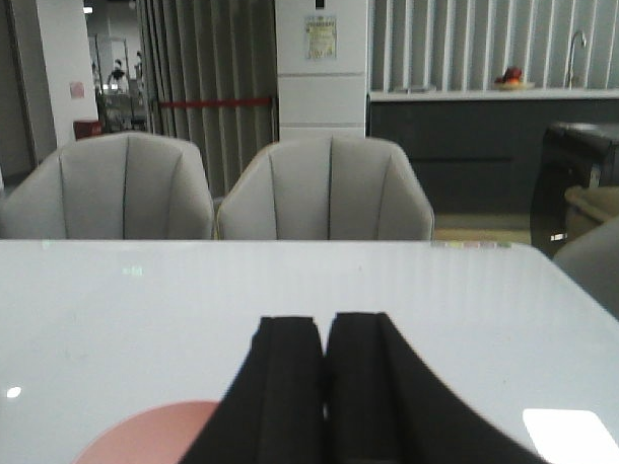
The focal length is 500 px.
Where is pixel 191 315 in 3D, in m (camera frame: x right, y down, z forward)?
(-0.151, 0.107, 0.645)

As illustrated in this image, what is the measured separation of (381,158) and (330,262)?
0.45 meters

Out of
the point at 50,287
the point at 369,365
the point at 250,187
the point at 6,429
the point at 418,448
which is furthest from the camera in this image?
the point at 250,187

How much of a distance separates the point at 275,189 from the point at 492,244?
1.747 feet

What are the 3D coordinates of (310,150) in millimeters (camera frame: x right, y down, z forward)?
(1, -202, 1229)

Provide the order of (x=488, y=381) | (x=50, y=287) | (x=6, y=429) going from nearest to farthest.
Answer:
1. (x=6, y=429)
2. (x=488, y=381)
3. (x=50, y=287)

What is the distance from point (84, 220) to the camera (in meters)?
1.23

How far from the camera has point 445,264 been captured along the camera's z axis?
0.80 meters

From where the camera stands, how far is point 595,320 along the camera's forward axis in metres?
0.62

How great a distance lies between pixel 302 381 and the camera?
0.09 m

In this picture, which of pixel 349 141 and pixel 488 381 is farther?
pixel 349 141

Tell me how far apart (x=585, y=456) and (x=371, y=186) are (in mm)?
825

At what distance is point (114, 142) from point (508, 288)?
3.269 feet

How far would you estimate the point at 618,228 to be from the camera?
0.81 m

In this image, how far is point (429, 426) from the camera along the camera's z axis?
75 mm

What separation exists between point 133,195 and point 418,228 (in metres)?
0.70

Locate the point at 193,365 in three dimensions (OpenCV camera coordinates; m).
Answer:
(-0.122, 0.140, 0.532)

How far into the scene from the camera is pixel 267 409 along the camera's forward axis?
8.1 centimetres

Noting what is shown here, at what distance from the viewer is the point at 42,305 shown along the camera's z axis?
68.2cm

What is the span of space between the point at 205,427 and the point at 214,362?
0.48 m

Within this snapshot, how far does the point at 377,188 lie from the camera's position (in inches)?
45.87

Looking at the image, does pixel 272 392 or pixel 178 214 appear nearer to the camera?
pixel 272 392

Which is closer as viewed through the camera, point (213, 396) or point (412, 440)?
point (412, 440)
